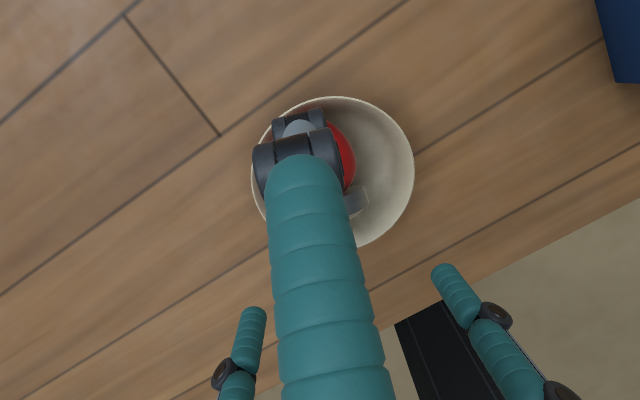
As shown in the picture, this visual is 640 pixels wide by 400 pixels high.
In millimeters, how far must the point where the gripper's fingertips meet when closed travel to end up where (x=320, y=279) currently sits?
128

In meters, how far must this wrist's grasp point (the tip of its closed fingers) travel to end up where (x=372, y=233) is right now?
0.147

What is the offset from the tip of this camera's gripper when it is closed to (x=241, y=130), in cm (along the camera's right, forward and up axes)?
(-8.9, 14.4, 9.9)

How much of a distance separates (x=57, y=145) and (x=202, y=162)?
144 millimetres

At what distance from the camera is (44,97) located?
29.7cm

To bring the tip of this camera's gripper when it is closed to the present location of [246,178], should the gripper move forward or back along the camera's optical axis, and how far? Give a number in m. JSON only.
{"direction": "forward", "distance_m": 0.164}

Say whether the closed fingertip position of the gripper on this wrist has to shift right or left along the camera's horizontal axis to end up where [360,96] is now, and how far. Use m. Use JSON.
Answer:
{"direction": "right", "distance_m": 0.032}

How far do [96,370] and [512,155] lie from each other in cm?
60.6

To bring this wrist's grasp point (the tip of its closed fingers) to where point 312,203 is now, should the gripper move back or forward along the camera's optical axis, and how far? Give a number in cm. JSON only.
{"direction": "back", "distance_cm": 12.0}

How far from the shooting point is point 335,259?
0.048m

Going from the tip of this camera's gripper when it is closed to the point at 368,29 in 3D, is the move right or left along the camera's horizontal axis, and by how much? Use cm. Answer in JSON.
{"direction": "right", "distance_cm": 3.6}

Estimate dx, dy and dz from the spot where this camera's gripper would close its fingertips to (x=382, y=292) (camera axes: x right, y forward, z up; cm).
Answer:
(7.3, 23.1, -9.2)

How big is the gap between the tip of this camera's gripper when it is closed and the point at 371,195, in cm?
16.9

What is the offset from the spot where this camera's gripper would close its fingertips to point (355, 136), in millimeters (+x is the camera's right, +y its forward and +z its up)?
(27, 139, 92)

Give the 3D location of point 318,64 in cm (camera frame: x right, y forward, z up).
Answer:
(-0.1, 29.6, 12.9)

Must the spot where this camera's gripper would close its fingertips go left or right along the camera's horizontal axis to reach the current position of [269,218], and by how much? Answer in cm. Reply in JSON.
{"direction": "left", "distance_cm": 1.8}

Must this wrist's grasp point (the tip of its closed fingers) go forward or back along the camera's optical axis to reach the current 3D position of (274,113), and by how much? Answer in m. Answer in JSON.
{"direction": "forward", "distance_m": 0.139}

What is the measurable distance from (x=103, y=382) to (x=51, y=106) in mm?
384

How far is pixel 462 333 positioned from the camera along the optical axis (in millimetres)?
848

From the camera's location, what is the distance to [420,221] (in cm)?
36.7
